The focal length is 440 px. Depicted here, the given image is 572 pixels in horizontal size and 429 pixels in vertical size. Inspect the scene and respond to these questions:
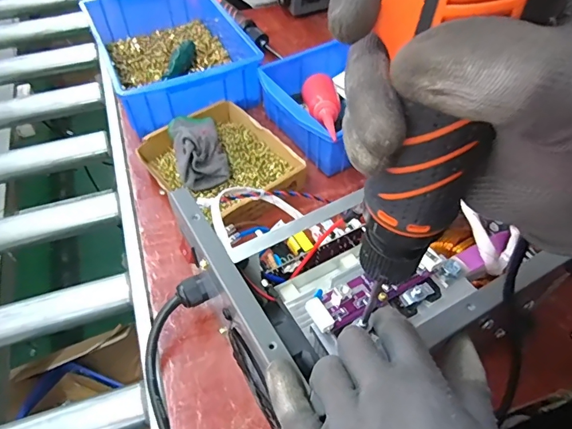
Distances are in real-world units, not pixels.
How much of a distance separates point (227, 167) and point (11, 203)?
680 millimetres

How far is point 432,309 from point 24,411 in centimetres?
94.2

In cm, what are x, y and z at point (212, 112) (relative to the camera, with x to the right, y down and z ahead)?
(-10.4, -14.5, 61.7)

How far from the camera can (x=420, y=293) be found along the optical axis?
320 mm

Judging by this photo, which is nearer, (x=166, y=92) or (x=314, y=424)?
(x=314, y=424)

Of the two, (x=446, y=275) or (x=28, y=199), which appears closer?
(x=446, y=275)

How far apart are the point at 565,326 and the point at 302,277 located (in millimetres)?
273

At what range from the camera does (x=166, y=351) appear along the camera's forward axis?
425 mm

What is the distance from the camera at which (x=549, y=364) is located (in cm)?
42.0

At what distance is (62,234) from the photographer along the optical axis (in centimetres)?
63.9

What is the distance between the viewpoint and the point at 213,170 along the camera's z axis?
529 millimetres

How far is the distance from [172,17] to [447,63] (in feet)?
2.625

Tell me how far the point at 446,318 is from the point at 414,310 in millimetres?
32

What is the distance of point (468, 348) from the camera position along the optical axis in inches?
10.91

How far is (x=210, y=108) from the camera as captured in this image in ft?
2.018

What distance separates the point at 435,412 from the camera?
8.77 inches

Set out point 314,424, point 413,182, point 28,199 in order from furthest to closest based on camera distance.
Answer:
point 28,199 → point 314,424 → point 413,182

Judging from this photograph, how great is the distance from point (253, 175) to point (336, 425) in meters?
0.370

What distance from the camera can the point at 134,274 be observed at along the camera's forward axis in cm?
54.3

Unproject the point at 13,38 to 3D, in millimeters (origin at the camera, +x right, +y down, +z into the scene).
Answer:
(-621, -402, 991)

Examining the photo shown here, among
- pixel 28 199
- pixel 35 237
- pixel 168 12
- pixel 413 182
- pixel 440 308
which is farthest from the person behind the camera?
pixel 28 199

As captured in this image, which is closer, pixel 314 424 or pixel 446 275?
pixel 314 424

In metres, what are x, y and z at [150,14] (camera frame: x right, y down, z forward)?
(-0.243, -0.359, 0.779)
